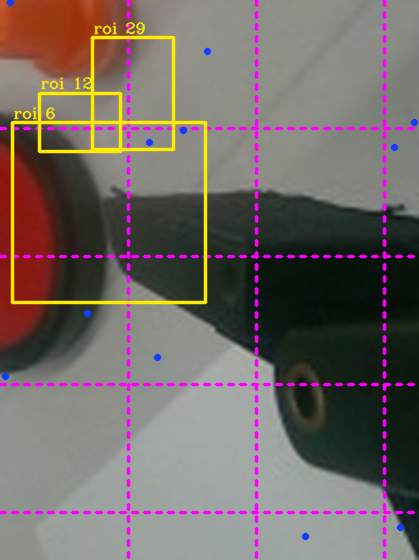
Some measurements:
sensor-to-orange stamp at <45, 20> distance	16.9 centimetres
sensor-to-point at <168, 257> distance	9.0 centimetres
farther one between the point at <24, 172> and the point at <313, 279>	the point at <24, 172>
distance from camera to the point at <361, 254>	7.9 centimetres
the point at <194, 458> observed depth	19.7 centimetres
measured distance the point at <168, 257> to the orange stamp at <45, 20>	10.1 centimetres
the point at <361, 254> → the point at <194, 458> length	12.7 centimetres
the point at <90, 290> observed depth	20.0 centimetres
